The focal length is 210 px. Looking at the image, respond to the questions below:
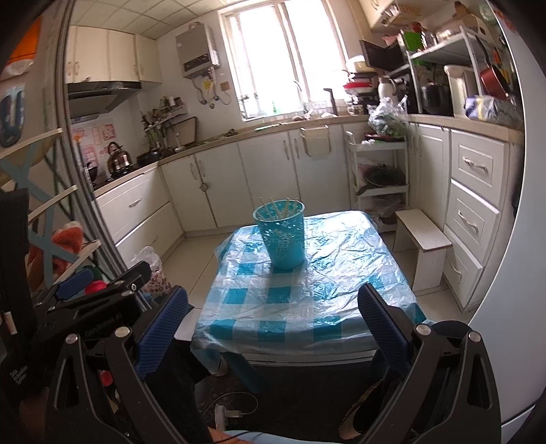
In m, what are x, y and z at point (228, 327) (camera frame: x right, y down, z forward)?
(-0.095, 0.209, 0.403)

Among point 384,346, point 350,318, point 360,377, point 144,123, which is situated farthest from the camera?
point 144,123

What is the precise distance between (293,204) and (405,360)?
1.720 feet

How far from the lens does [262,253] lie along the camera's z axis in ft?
2.163

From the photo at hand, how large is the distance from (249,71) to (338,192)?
1.443 metres

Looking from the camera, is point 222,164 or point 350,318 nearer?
point 350,318

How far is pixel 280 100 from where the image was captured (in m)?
1.706

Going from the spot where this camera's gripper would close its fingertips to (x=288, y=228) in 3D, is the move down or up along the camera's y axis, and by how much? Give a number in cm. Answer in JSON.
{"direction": "up", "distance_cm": 3.8}

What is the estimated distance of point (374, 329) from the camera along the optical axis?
0.095 metres

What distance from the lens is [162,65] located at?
151.5cm

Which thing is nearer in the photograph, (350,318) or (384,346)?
(384,346)

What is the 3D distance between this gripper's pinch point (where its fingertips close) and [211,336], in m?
0.359

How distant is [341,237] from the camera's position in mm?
645

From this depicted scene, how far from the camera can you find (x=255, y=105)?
1.764m

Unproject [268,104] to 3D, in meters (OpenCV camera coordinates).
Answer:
(-0.042, -1.181, 1.743)

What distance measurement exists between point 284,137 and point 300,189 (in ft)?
1.311

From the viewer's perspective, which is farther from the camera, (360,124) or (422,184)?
(360,124)

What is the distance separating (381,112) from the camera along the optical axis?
0.959 meters

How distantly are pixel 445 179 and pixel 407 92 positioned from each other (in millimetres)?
773

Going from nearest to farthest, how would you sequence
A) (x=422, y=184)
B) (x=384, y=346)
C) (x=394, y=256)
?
(x=384, y=346) → (x=422, y=184) → (x=394, y=256)

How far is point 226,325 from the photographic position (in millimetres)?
408

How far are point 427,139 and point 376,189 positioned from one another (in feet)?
1.487

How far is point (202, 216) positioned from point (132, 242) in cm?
66.1

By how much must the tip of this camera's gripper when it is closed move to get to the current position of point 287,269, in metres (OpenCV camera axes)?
(0.039, 0.075, 0.435)

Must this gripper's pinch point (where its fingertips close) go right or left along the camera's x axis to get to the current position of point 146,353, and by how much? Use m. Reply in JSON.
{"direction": "left", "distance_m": 0.055}

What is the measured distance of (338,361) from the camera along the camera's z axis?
2.139ft

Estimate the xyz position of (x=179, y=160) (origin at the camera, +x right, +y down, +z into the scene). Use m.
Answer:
(-0.755, -0.551, 1.506)
